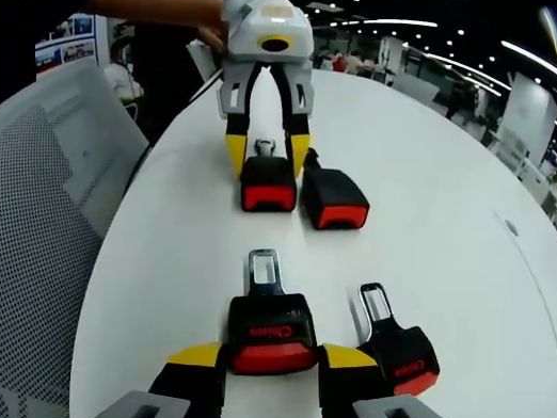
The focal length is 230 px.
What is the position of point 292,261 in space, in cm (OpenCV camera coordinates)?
(1.2, 4.2, 17.8)

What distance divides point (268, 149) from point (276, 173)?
9.7cm

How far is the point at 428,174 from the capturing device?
33.2 centimetres

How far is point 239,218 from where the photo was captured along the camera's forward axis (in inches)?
8.30

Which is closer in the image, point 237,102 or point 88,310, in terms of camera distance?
point 88,310

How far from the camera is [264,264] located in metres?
0.165

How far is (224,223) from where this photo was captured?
0.205m

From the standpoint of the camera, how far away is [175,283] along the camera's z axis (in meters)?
0.153

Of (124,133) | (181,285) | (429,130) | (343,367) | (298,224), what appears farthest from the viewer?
(429,130)

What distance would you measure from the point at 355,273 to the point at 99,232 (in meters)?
0.284

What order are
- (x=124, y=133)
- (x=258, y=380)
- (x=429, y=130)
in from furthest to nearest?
(x=429, y=130)
(x=124, y=133)
(x=258, y=380)

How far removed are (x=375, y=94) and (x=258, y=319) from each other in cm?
107.0

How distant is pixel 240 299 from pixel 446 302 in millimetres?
186

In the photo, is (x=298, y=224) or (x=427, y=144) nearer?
(x=298, y=224)

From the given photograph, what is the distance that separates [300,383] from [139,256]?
163 millimetres

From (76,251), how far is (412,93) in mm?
1753

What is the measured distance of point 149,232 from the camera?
0.188 m

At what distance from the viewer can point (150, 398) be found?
0.044 metres

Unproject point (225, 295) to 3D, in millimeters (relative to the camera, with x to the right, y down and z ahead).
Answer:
(-38, 62, 151)

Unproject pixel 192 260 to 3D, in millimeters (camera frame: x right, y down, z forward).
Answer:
(-69, 41, 170)

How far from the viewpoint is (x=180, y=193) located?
233 millimetres

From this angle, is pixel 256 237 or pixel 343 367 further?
pixel 256 237

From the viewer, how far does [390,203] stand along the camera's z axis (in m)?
0.252
